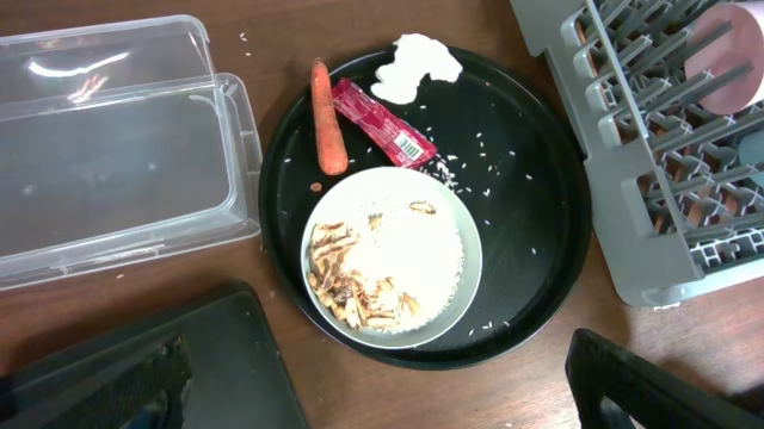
Q: Give your best guess for how wide the pale grey bowl is. In centimetres, please. A rough figure will do. Reply in plain English.
A: Approximately 19 centimetres.
